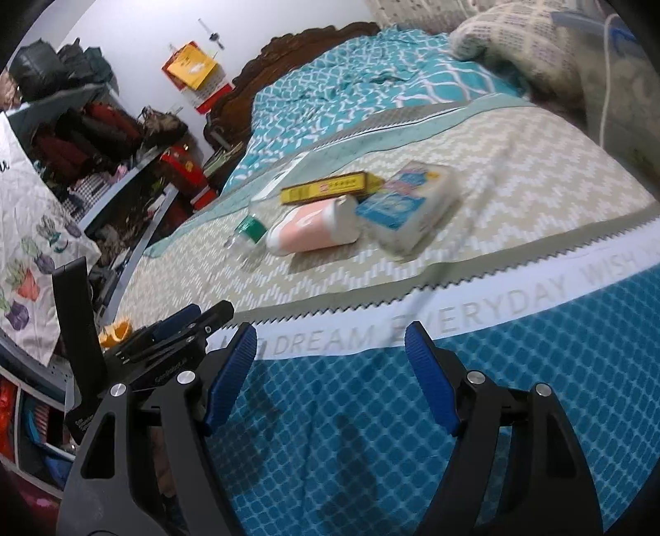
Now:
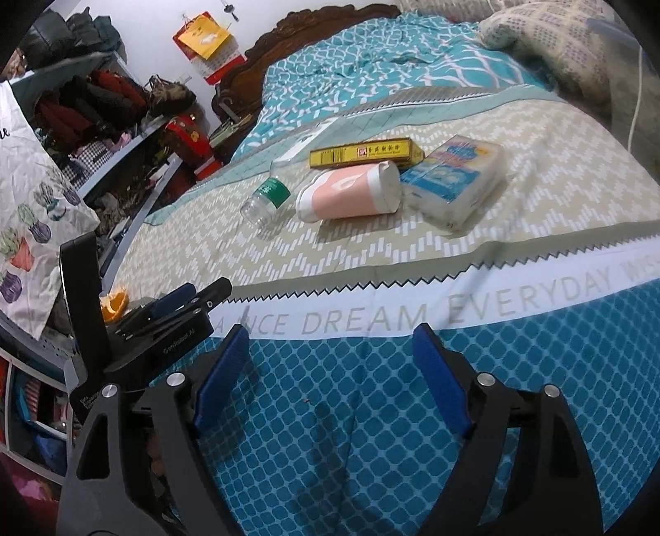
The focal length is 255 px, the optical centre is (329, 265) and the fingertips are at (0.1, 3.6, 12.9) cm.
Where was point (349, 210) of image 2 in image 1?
[312, 244]
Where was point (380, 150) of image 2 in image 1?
[339, 185]
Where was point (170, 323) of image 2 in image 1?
[165, 349]
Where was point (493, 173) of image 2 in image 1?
[443, 196]
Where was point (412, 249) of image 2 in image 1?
[366, 275]
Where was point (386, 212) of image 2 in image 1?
[345, 243]
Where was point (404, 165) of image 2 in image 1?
[363, 196]
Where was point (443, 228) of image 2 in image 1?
[395, 254]
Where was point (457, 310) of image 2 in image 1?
[399, 329]
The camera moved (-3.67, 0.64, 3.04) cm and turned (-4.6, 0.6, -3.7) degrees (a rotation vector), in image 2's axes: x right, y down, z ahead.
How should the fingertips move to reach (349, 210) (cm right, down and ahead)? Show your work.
Same point in image 1: (312, 244)
Lens distortion: small
Without the rotation = (312, 244) rotated by (4.6, -0.6, 3.7) degrees = (311, 222)
Parallax in x = 311 - 349 = -38 px
Pixels from centre = 311 - 329 = -18 px
Depth = (focal length * move right - pixels from centre * move ahead) / parallax = (255 * (-3.67) - (-18) * 3.04) / (-38) = (-935.85 - (-54.72)) / (-38) = -881.13 / (-38) = 23.2 cm
Right of the camera = (x - centre x) * depth / focal length = (349 - 329) * 23.2 / 255 = 1.8 cm
Down from the camera = (y - centre y) * depth / focal length = (210 - 265) * 23.2 / 255 = -5.0 cm
Offset = (right, down, depth) - fingertips = (1.8, -5.0, 23.2) - (0.1, 3.6, 12.9) = (1.7, -8.6, 10.3) cm
Between the fingers? no
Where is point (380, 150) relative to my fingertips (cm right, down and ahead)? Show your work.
Same point in image 1: (339, 185)
Lens distortion: too large to triangulate
Depth ≈ 23.4 cm
Right of the camera ≈ 5.2 cm
Down from the camera ≈ -11.5 cm
Offset = (right, down, depth) - fingertips = (5.2, -11.5, 23.4) - (0.1, 3.6, 12.9) = (5.1, -15.1, 10.5) cm
Between the fingers? no
